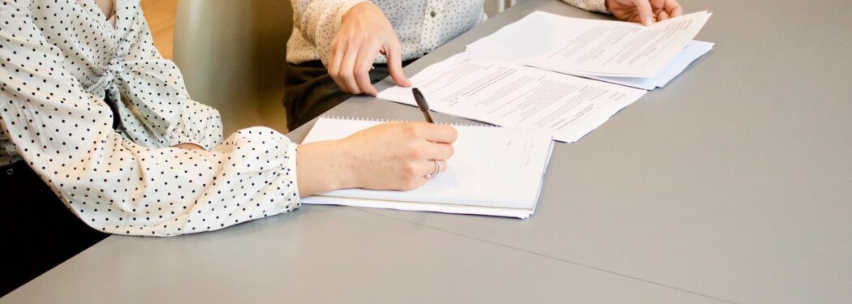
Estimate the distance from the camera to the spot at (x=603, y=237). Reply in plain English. It's 4.1 feet away.
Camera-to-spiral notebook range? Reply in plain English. Approximately 4.4 feet.
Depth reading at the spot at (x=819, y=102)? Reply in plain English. Maybe 4.9 feet.
